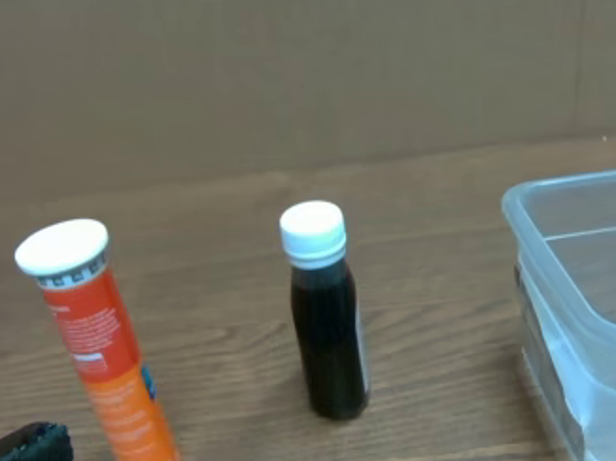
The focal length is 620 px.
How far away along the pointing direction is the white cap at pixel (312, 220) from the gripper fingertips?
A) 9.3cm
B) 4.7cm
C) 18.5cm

C

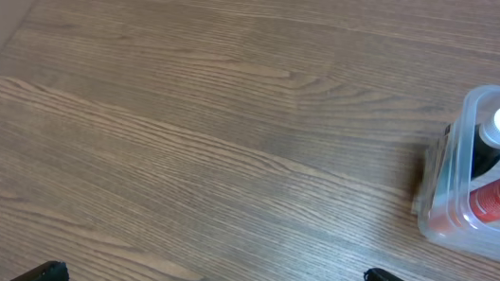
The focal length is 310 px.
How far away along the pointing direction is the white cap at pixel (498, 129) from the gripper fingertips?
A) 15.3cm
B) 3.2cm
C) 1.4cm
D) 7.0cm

A

